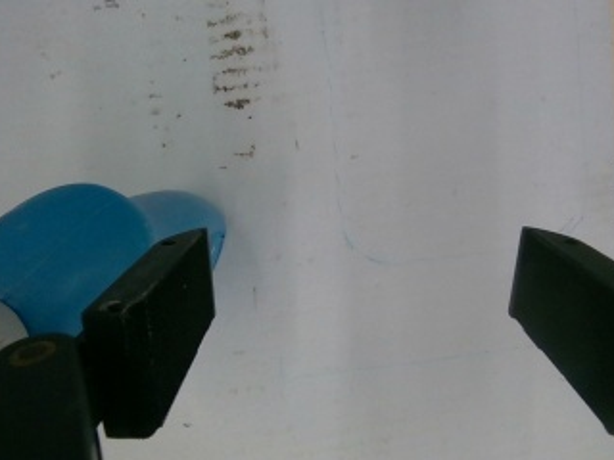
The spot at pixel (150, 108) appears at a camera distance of 27.9 cm.
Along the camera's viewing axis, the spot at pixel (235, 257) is 28.6 cm out.
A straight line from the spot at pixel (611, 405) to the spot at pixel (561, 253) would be 2.9 cm long.
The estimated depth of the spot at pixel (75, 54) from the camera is 27.6 cm.
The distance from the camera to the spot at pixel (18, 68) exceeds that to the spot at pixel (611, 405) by 20.6 cm.
